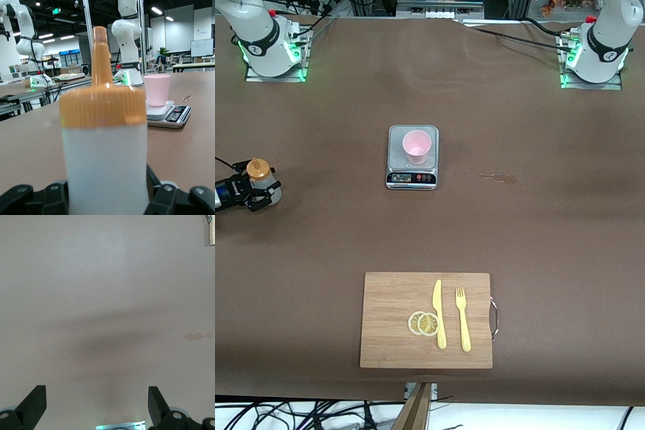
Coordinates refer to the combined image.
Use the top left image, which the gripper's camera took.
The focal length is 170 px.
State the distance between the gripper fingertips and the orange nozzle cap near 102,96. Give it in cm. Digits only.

9.8

